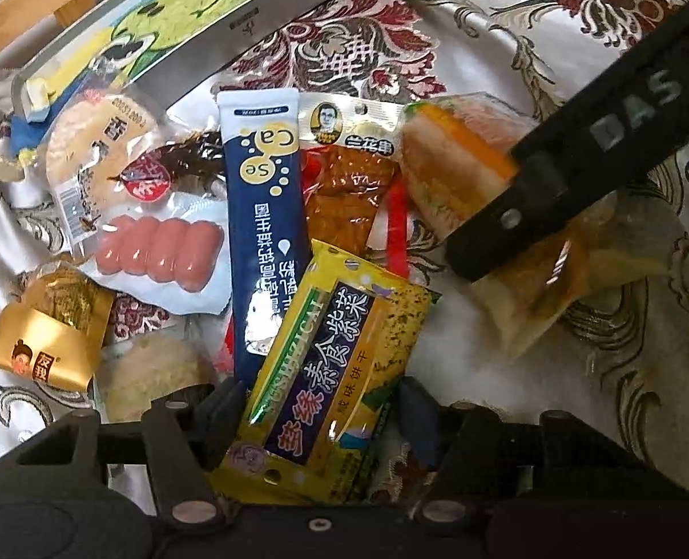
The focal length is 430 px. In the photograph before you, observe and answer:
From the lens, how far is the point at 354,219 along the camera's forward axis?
8.24 inches

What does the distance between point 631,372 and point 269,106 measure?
214 mm

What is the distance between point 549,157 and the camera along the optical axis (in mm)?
87

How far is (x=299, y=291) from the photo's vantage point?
0.169 meters

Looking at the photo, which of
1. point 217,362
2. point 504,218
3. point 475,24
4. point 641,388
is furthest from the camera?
point 475,24

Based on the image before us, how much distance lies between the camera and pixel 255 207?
0.190 meters

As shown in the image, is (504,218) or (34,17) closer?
(504,218)

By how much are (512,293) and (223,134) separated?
159 mm

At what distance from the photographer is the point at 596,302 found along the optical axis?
0.146 metres

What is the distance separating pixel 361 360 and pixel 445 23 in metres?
0.240

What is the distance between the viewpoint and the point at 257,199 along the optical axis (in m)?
0.191

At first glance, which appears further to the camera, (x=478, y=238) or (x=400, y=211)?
(x=400, y=211)

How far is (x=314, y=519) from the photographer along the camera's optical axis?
0.059 metres

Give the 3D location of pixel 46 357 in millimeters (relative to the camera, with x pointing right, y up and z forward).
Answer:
(-124, -32, 145)

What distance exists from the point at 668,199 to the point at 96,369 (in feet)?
0.951

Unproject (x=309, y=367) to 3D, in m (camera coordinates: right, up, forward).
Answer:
(-0.013, -0.032, 0.154)

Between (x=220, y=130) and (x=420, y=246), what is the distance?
0.123 m

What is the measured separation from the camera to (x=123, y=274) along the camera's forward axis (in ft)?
0.599

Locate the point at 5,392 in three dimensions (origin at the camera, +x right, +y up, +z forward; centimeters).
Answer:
(-16.9, -5.7, 16.0)

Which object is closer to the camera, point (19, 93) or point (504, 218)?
point (504, 218)

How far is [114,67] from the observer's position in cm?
30.9

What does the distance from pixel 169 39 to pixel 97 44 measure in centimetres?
13.0

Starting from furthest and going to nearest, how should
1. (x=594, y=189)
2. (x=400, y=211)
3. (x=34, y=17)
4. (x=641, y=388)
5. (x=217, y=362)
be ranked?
(x=34, y=17), (x=400, y=211), (x=217, y=362), (x=641, y=388), (x=594, y=189)
